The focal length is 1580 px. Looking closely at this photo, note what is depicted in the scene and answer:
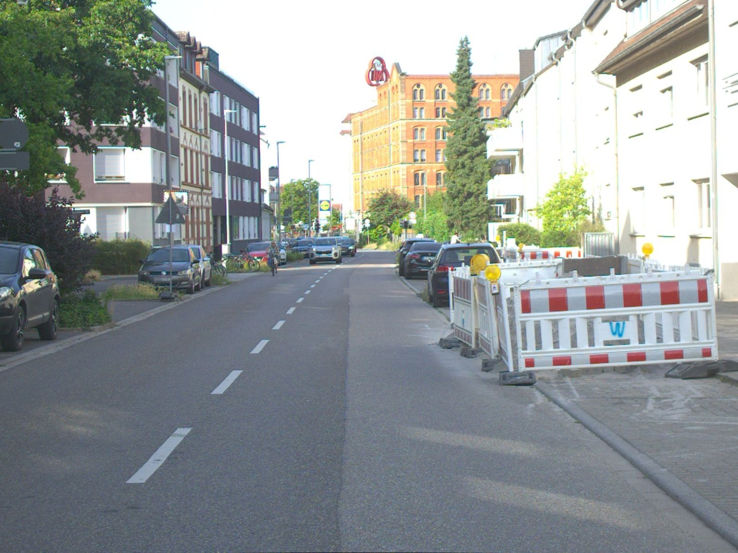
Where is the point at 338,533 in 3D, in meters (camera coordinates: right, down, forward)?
(-0.16, 1.36, 8.40)

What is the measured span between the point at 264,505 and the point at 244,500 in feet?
0.98

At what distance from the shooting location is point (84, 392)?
54.5 ft

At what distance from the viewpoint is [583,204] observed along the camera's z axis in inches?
2286

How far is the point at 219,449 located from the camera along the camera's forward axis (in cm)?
1170

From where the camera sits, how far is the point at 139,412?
1453 centimetres

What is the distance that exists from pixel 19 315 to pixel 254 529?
48.7 ft

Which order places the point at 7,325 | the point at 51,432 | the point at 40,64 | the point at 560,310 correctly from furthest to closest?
the point at 40,64 → the point at 7,325 → the point at 560,310 → the point at 51,432

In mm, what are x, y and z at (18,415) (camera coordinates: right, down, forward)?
(-3238, 1274, 14564)

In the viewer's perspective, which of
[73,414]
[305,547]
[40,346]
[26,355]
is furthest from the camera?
[40,346]

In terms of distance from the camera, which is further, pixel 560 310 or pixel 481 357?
pixel 481 357

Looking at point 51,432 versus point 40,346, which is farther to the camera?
point 40,346

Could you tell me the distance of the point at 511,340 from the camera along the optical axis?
1912 cm

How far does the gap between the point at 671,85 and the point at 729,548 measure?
3360cm

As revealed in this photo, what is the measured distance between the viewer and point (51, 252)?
25029 mm

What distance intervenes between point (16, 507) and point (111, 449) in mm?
2584

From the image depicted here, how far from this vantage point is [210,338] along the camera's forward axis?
24902 mm

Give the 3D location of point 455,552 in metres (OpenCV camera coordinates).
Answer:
(0.43, 1.38, 7.96)

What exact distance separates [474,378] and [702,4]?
20.0 m

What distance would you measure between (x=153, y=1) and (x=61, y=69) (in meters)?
4.52

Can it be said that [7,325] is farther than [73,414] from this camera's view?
Yes

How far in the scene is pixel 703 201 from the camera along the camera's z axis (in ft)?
122

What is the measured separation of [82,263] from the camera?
29.7 meters
